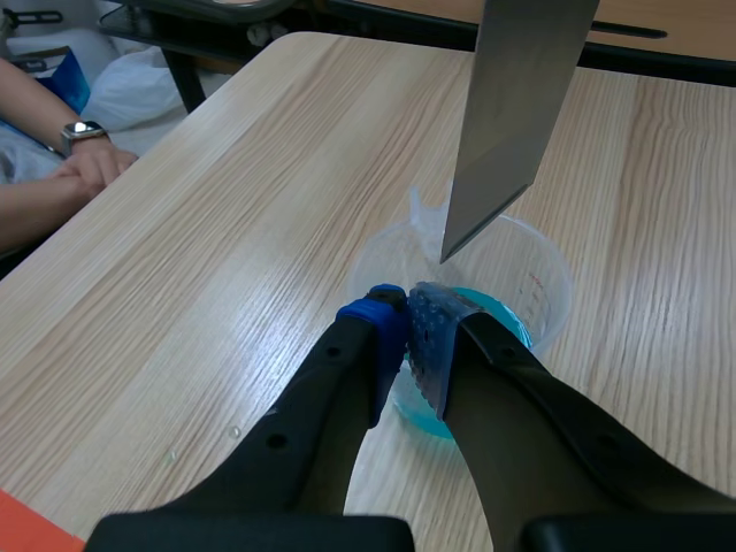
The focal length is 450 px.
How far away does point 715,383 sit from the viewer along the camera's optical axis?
9.74 inches

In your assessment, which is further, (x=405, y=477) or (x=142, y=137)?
(x=142, y=137)

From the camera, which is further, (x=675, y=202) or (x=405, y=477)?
(x=675, y=202)

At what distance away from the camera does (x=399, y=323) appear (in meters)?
0.114

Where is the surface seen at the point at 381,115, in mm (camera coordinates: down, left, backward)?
(-160, -9, -426)

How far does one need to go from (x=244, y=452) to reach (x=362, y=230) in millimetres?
280

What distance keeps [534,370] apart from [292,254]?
0.263m

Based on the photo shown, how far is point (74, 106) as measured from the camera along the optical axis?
1.638 metres

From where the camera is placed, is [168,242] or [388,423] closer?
[388,423]

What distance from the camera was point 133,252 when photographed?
0.342 m

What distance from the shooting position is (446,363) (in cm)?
10.3

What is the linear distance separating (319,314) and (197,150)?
0.745 feet

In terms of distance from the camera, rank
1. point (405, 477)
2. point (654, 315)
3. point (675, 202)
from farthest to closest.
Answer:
point (675, 202), point (654, 315), point (405, 477)

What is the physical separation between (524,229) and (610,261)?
0.133 metres

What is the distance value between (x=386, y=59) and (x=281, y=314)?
1.109ft

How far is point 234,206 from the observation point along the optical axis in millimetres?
364

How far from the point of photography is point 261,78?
0.485 m

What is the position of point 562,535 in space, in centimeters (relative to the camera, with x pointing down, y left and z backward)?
(2.5, -1.9, -4.5)

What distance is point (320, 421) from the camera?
2.82 inches

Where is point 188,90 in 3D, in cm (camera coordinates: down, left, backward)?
(-56.9, 53.6, -131.0)

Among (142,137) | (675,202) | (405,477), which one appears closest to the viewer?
(405,477)

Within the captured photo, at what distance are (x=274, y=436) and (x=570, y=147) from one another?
1.265ft

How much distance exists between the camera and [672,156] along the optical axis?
0.363m
